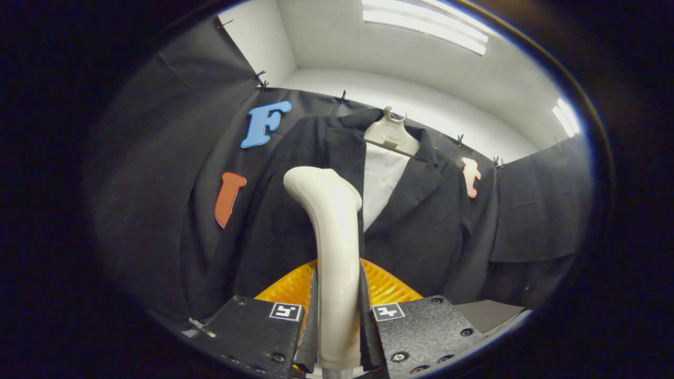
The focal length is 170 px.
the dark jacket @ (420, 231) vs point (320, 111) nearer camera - The dark jacket @ (420, 231)
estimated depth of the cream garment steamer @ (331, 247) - 11.3 cm
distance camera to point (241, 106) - 74.2 cm
